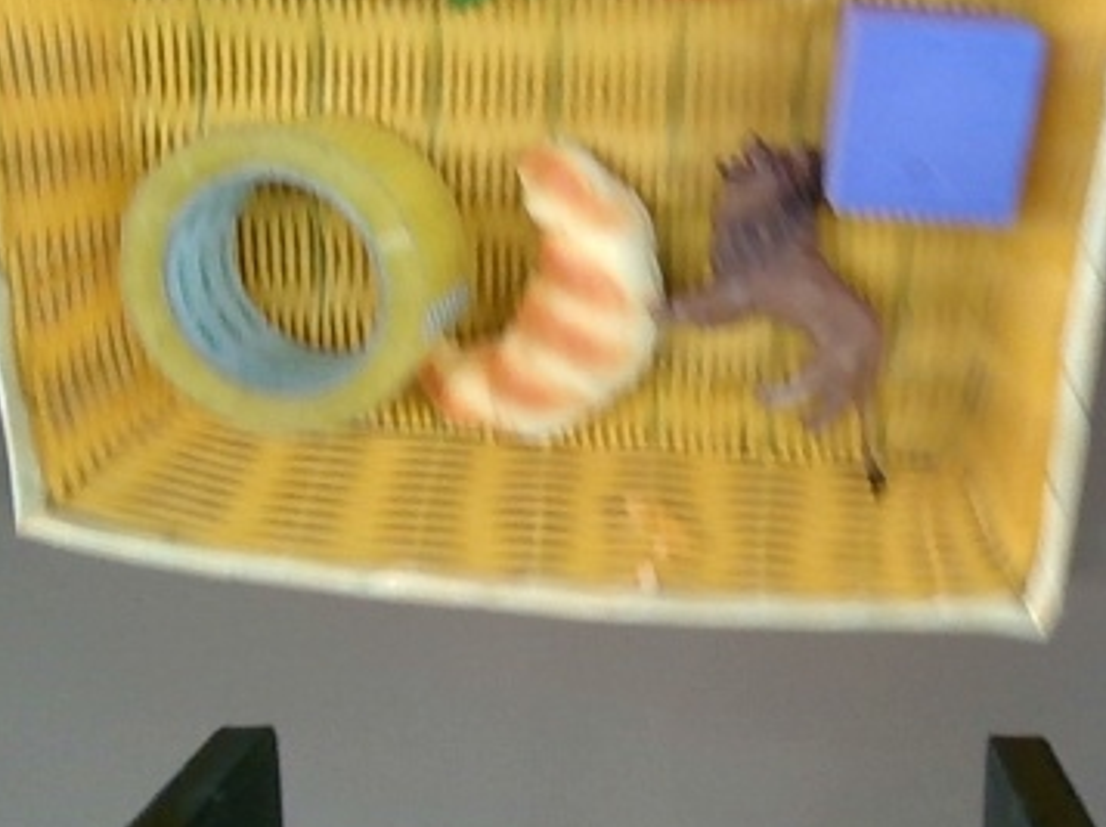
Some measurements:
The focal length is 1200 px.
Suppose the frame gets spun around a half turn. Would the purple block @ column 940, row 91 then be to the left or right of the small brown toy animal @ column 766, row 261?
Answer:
left
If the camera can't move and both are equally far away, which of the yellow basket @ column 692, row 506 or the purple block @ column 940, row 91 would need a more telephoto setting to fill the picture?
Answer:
the purple block
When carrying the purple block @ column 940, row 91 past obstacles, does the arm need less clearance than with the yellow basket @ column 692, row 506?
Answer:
yes
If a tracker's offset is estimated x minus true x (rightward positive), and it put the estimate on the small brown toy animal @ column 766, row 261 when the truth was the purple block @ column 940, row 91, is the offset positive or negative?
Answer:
negative
